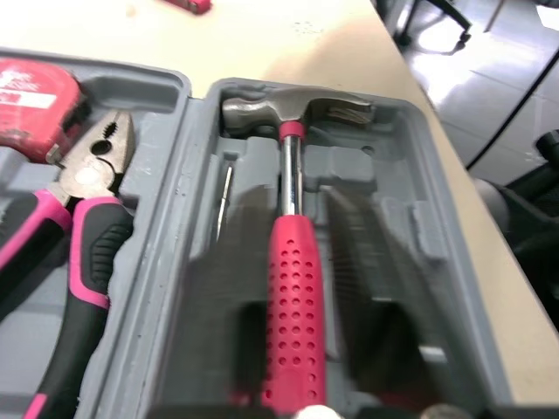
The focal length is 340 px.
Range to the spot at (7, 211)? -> 12.5 cm
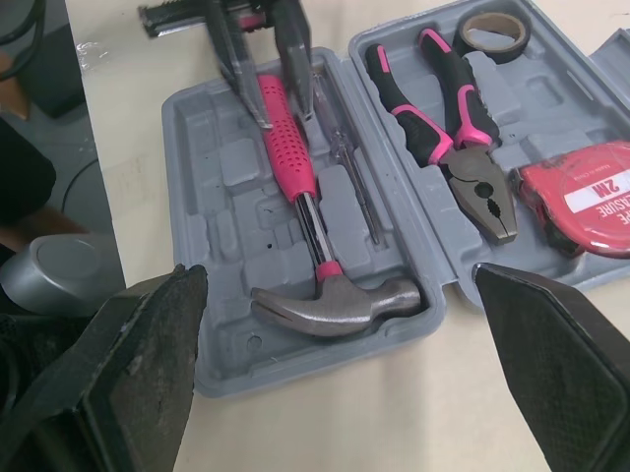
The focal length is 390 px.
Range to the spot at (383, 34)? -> 25.5 cm
